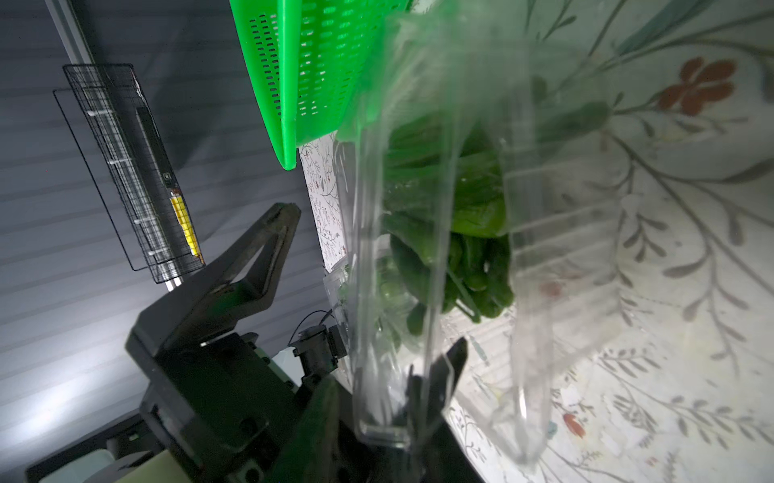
[request] Which way should you move, and how far in each direction, so you point directly at the green basket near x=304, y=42? No need to be exact. Spell it out.
[reply] Left by two inches / up by four inches.
[request] How far must the jaws travel forward to reach the level of the green basket? No need to be exact. Spell it out.
[reply] Five inches.
